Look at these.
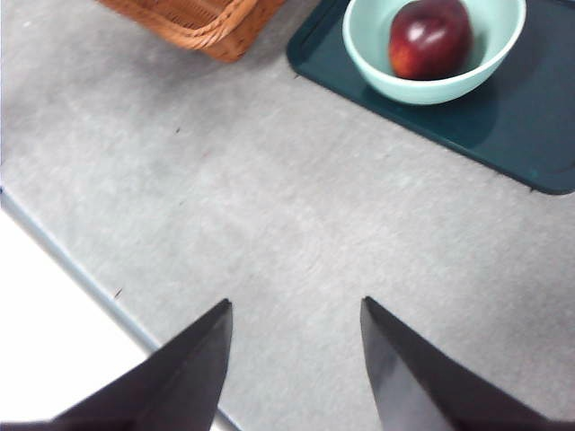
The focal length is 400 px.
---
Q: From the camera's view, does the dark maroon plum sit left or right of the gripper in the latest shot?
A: Right
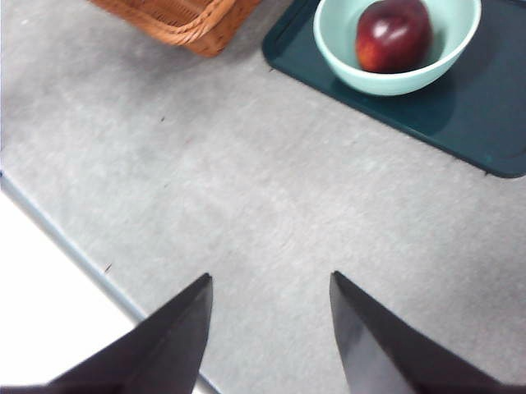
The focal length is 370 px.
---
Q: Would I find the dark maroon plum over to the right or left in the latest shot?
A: Right
